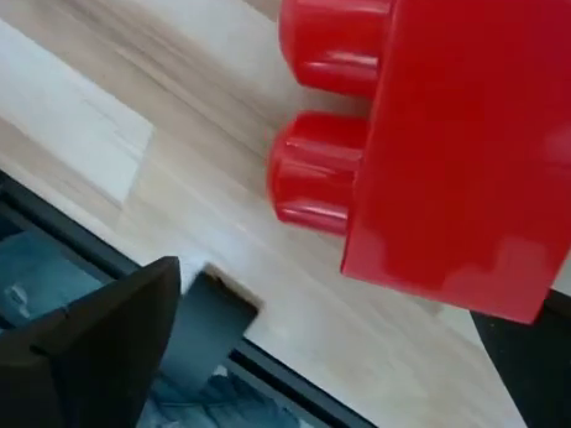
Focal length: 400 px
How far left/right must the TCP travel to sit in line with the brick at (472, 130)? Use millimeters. Roughly 19 millimeters to the right.
